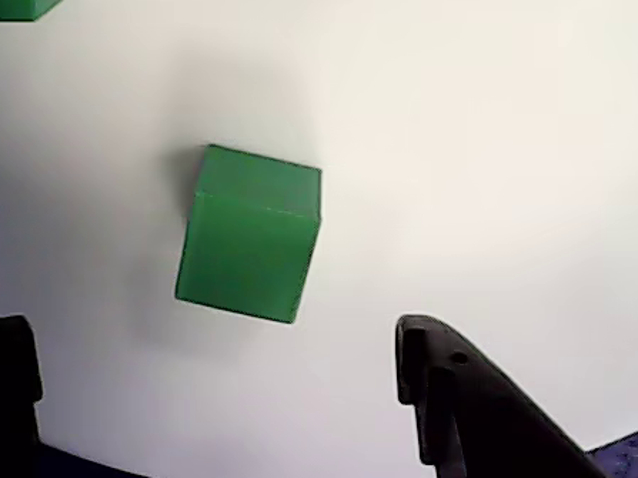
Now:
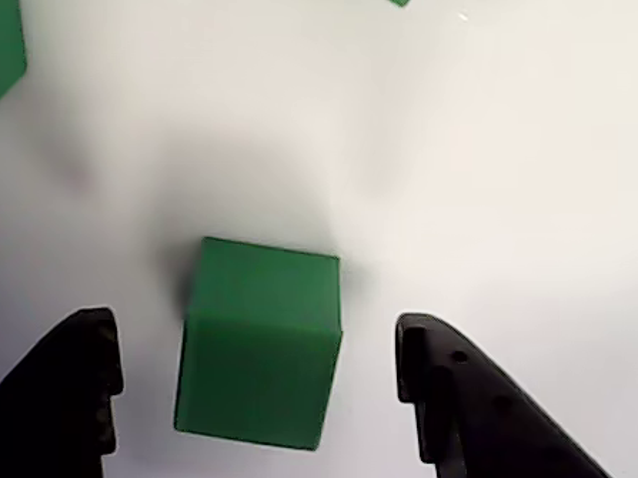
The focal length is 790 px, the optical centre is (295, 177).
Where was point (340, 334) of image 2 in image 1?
[318, 223]
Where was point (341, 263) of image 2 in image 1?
[323, 174]
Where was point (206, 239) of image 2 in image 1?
[210, 145]
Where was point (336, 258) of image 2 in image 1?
[318, 170]
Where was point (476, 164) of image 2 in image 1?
[439, 98]
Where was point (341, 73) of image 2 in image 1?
[332, 12]
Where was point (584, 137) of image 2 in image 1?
[534, 82]
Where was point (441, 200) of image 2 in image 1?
[409, 126]
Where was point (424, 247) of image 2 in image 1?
[393, 167]
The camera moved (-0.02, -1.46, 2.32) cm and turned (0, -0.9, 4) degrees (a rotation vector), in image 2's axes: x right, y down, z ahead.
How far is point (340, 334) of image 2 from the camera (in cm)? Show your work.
In image 1: (318, 223)
Lens distortion: small
Corrected for the turn = (318, 223) rotated by (0, 0.9, -4) degrees = (334, 221)
Disparity in y = 221 - 334 = -113 px
Pixels from centre = 221 - 177 = 44 px
Depth = (focal length * move down - pixels from centre * move ahead) / disparity = (790 * (-1.46) - 44 * 2.32) / (-113) = (-1153.4 - 102.08) / (-113) = -1255.48 / (-113) = 11.1 cm
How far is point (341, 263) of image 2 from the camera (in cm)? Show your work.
In image 1: (323, 174)
Lens distortion: small
Corrected for the turn = (323, 174) rotated by (0, 0.9, -4) degrees = (335, 172)
Disparity in y = 172 - 263 = -91 px
Pixels from centre = 172 - 177 = -5 px
Depth = (focal length * move down - pixels from centre * move ahead) / disparity = (790 * (-1.46) - (-5) * 2.32) / (-91) = (-1153.4 - (-11.6)) / (-91) = -1141.8 / (-91) = 12.5 cm
